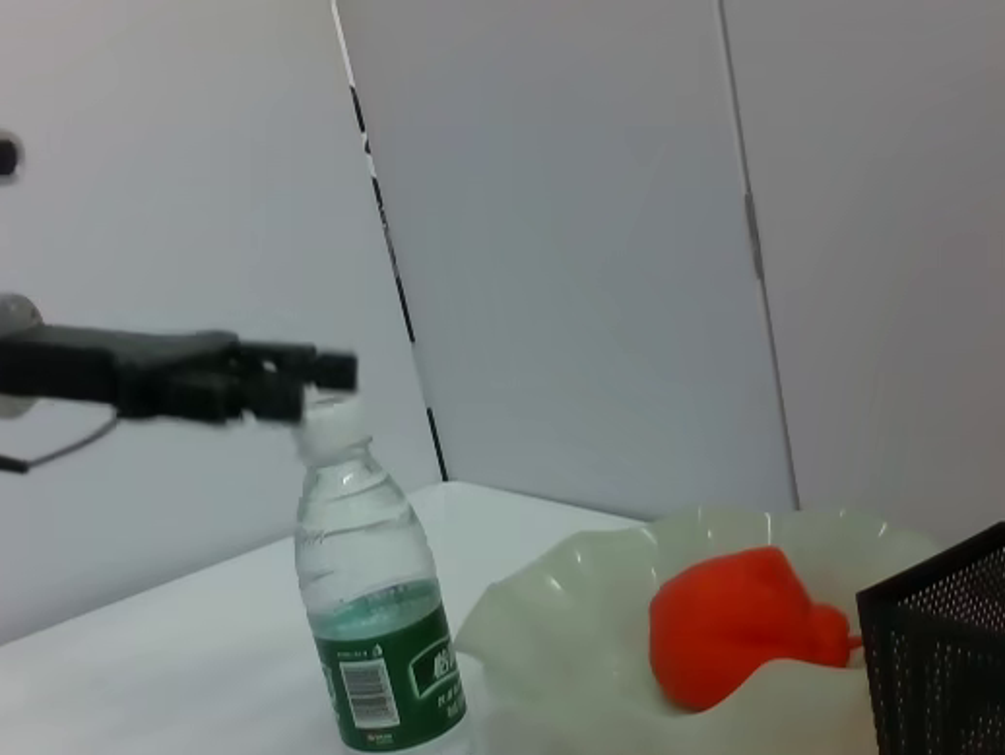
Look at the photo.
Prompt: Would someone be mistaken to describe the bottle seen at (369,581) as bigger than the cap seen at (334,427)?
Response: no

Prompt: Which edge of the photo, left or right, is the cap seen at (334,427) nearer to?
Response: left

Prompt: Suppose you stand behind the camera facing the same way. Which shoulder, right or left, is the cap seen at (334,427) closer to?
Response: left

